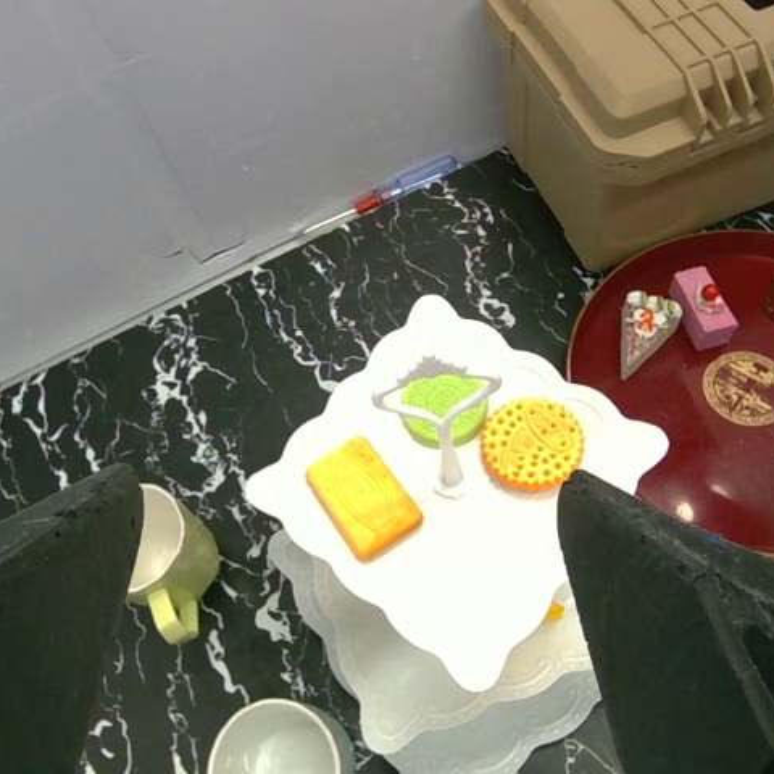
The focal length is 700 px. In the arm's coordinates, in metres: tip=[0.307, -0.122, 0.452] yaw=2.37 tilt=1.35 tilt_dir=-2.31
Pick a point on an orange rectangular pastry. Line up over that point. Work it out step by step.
Orange rectangular pastry: at (368, 503)
Going straight down, the gripper lands at: (411, 617)
Offset right in the picture ≈ -0.018 m
Offset up in the picture ≈ 0.052 m
Picture right, in the arm's axes = (cos(yaw), sin(yaw)) = (cos(2.37), sin(2.37)) = (-0.717, 0.697)
Picture up, in the arm's axes = (-sin(yaw), cos(yaw)) = (-0.697, -0.717)
Move = offset right * picture right + offset up * picture up = -0.018 * (-0.717, 0.697) + 0.052 * (-0.697, -0.717) = (-0.023, -0.050) m
Target = tip + move = (0.307, -0.122) + (-0.023, -0.050) = (0.284, -0.172) m
Distance to move = sqrt((-0.023)^2 + (-0.050)^2) = 0.055 m
Lined up already (within 0.02 m)? 0.055 >= 0.02, so no
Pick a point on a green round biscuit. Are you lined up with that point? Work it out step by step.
Green round biscuit: at (434, 394)
Going straight down, the gripper lands at: (411, 617)
Offset right in the picture ≈ 0.016 m
Offset up in the picture ≈ 0.109 m
Picture right, in the arm's axes = (cos(yaw), sin(yaw)) = (cos(2.37), sin(2.37)) = (-0.717, 0.697)
Picture up, in the arm's axes = (-sin(yaw), cos(yaw)) = (-0.697, -0.717)
Move = offset right * picture right + offset up * picture up = 0.016 * (-0.717, 0.697) + 0.109 * (-0.697, -0.717) = (-0.087, -0.067) m
Target = tip + move = (0.307, -0.122) + (-0.087, -0.067) = (0.220, -0.189) m
Distance to move = sqrt((-0.087)^2 + (-0.067)^2) = 0.110 m
Lined up (within 0.02 m)? 0.110 >= 0.02, so no
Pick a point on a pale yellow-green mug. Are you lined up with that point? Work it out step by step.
Pale yellow-green mug: at (178, 552)
Going straight down, the gripper lands at: (411, 617)
Offset right in the picture ≈ -0.176 m
Offset up in the picture ≈ 0.075 m
Picture right, in the arm's axes = (cos(yaw), sin(yaw)) = (cos(2.37), sin(2.37)) = (-0.717, 0.697)
Picture up, in the arm's axes = (-sin(yaw), cos(yaw)) = (-0.697, -0.717)
Move = offset right * picture right + offset up * picture up = -0.176 * (-0.717, 0.697) + 0.075 * (-0.697, -0.717) = (0.074, -0.176) m
Target = tip + move = (0.307, -0.122) + (0.074, -0.176) = (0.381, -0.298) m
Distance to move = sqrt(0.074^2 + (-0.176)^2) = 0.191 m
Lined up (within 0.02 m)? 0.191 >= 0.02, so no
